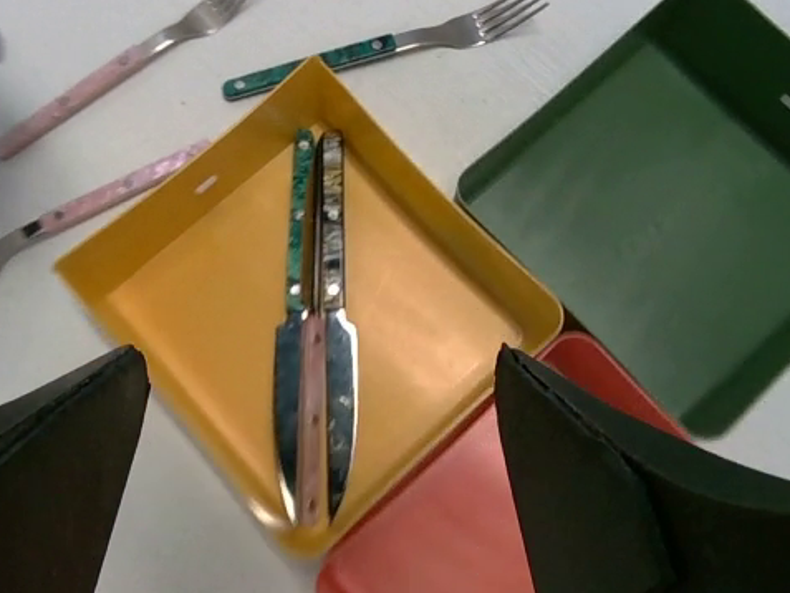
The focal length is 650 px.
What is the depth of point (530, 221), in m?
0.395
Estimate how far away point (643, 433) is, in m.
0.095
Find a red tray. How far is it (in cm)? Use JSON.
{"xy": [429, 588], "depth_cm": 35.0}
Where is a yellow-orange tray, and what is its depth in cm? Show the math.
Location: (183, 277)
Edge pixels: (190, 163), (437, 442)
Apparent size = √((437 - 190)² + (442 - 163)²) = 373 px
True size ≈ 20.6 cm
Depth = focal length × true size / apparent size = 650 × 20.6 / 373 = 35.9 cm
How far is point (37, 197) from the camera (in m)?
0.414
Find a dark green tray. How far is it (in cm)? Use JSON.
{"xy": [686, 194], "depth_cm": 39.6}
